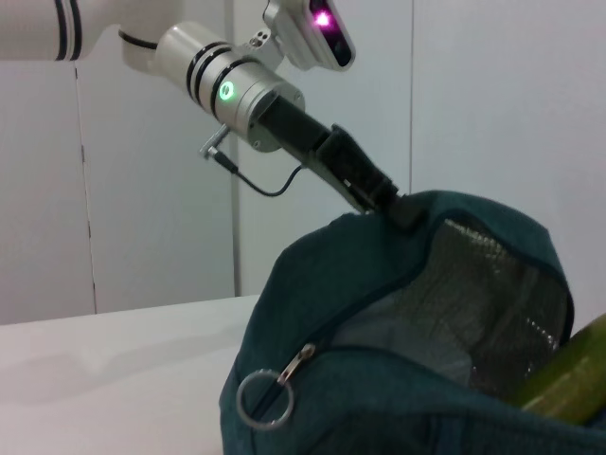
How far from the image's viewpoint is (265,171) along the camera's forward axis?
1.26 m

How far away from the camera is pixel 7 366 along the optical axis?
0.59 metres

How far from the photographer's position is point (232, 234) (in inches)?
60.90

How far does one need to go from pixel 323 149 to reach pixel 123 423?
0.29 m

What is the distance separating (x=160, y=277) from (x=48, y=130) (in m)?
0.45

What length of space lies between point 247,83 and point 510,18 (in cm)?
30.3

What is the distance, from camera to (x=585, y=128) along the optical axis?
0.52m

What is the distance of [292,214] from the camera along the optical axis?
1143mm

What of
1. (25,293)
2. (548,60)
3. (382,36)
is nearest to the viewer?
(548,60)

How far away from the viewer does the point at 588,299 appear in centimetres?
53.9

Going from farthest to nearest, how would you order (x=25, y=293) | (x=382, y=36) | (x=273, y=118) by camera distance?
(x=25, y=293) > (x=382, y=36) > (x=273, y=118)

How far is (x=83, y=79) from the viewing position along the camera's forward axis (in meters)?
1.39

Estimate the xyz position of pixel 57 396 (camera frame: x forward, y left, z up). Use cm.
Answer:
(53.4, 23.3, -15.4)

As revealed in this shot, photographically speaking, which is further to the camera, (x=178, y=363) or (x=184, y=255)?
(x=184, y=255)

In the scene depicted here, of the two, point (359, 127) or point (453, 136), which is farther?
point (359, 127)

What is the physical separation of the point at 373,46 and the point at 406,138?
0.499 feet

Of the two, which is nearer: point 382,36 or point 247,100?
point 247,100

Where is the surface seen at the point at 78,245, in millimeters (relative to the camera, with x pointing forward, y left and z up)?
(1422, 570, -38)

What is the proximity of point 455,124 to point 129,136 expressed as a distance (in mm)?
987

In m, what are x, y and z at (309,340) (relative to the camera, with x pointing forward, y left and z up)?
(0.290, 0.000, -0.056)

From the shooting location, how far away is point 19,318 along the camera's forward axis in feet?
4.54

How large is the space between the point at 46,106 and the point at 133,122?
19.7 centimetres

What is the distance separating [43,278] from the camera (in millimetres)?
1398
